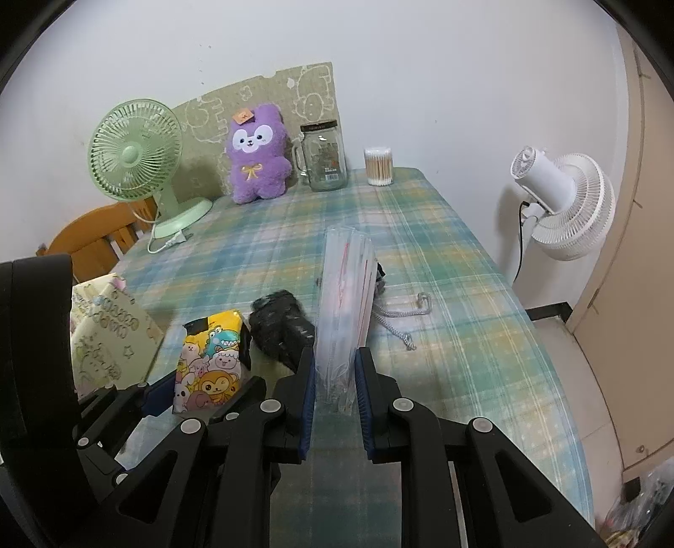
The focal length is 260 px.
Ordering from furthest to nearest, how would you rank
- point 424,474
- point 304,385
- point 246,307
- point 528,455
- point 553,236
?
1. point 553,236
2. point 246,307
3. point 528,455
4. point 304,385
5. point 424,474

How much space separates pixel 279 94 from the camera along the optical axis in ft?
1.472

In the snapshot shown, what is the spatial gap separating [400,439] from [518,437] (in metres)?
0.139

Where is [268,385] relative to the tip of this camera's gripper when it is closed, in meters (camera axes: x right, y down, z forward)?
(-0.055, 0.040, 0.066)

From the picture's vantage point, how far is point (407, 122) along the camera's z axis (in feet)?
1.613

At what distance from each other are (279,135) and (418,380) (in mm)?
512

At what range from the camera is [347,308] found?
126mm

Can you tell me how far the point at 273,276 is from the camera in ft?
0.997

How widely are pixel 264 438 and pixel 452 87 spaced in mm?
688

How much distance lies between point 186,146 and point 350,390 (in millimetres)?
689

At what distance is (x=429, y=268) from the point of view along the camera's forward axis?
0.273m

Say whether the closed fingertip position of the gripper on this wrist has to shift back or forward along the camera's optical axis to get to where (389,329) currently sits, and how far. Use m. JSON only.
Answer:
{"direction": "forward", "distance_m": 0.092}

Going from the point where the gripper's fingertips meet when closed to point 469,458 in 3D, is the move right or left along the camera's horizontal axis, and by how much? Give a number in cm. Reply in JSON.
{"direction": "right", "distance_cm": 3.8}

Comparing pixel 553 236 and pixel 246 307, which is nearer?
pixel 246 307

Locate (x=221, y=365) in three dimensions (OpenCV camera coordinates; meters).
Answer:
(-0.068, 0.045, 0.141)

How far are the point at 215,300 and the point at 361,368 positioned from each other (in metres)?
0.240

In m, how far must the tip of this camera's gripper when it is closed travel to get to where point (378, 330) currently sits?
0.100

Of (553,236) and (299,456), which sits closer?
(299,456)

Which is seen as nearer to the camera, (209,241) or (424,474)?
(424,474)

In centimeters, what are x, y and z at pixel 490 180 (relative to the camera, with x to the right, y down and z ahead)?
(42.3, -29.9, 56.8)

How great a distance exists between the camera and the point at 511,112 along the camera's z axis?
0.430 meters

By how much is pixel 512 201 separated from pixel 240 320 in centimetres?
78.3

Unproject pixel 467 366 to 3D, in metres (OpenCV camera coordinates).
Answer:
(0.104, 0.060, 0.180)

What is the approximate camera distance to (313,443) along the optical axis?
0.157 m

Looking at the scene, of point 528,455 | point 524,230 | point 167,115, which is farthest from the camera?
point 524,230

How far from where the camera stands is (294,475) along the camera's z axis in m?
0.140

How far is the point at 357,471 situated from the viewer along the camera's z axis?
138 millimetres
